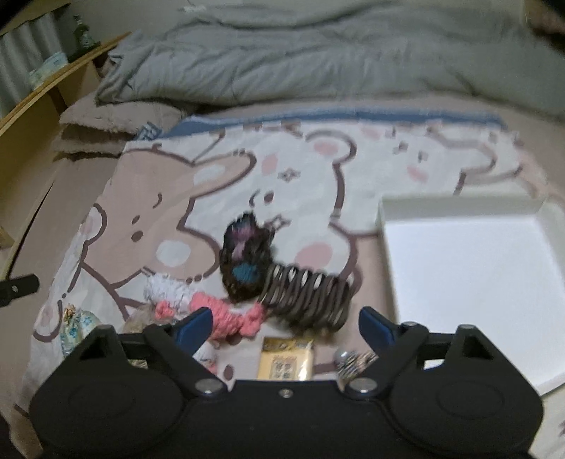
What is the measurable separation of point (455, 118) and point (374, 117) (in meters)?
0.211

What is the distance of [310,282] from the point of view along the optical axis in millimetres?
271

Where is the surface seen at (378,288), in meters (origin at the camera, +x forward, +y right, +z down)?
(0.300, 0.107, 0.052)

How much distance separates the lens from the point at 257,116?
1.965 ft

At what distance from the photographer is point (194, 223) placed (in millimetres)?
405

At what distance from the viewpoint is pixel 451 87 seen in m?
0.558

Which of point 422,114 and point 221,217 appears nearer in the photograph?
point 221,217

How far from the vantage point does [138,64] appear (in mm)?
496

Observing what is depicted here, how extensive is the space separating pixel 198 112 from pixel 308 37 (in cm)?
43.2

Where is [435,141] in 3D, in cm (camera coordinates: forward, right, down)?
(44.1, 29.5, -21.0)

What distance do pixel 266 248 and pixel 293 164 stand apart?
207 millimetres

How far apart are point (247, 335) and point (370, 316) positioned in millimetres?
195

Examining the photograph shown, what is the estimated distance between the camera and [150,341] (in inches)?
2.91

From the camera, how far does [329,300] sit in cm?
25.5

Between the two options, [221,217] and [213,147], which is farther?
[213,147]

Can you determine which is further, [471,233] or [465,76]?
[465,76]

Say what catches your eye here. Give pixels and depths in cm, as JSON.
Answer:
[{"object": "floral pouch", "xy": [76, 325], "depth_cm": 29.0}, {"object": "striped scrunchie", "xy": [353, 360], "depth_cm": 23.0}, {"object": "empty white tray", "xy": [470, 275], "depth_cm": 28.1}, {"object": "pink knit", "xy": [226, 318], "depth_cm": 26.1}, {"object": "yellow box", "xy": [286, 358], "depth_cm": 24.3}, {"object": "rumpled grey duvet", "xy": [300, 57], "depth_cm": 58.7}]

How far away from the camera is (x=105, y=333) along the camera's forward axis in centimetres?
7.1
